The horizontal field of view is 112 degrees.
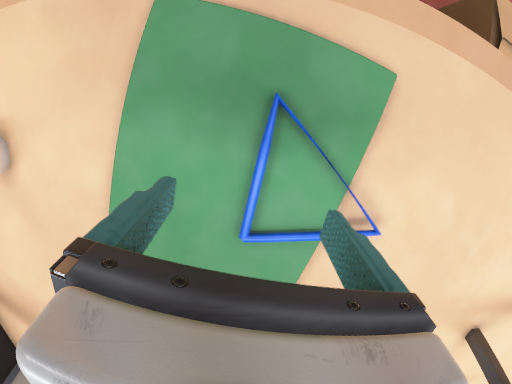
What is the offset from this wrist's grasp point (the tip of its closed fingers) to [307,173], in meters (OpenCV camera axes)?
(0.054, -0.031, 0.068)

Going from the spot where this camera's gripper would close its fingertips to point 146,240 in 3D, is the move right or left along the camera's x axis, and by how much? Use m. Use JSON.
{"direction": "left", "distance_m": 0.053}

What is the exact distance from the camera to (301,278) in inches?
12.51

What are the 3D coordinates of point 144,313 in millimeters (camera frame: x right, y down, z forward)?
(-25, 27, 50)

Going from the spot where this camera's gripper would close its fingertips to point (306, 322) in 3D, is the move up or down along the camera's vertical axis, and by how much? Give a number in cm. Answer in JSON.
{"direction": "down", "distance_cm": 2.1}

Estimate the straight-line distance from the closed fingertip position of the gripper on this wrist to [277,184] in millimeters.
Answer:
81

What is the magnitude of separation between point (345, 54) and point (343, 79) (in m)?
0.024

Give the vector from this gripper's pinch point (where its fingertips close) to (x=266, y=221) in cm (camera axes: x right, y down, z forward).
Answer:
(1.5, 1.9, 9.1)

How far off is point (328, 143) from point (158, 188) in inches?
6.40

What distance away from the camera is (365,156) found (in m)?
0.254

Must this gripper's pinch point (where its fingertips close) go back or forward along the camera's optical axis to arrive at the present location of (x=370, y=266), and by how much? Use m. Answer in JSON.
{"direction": "back", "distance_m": 0.069}

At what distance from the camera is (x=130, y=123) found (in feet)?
0.803

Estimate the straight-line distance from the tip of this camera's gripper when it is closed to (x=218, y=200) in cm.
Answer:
9.3

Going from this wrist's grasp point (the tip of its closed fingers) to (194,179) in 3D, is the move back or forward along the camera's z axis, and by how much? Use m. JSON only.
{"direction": "forward", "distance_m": 0.078}

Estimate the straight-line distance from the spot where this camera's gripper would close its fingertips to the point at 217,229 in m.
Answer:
0.110

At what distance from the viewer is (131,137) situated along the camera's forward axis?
251 millimetres

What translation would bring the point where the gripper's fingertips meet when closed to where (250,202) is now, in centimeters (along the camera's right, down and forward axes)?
(-0.2, -0.2, 7.3)

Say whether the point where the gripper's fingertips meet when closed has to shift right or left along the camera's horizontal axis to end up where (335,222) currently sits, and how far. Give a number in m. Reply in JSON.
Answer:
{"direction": "right", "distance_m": 0.057}

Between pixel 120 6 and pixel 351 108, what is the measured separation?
26.7 cm

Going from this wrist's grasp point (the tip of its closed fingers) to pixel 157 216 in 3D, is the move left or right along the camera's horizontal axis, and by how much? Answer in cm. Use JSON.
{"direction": "left", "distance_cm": 5.3}
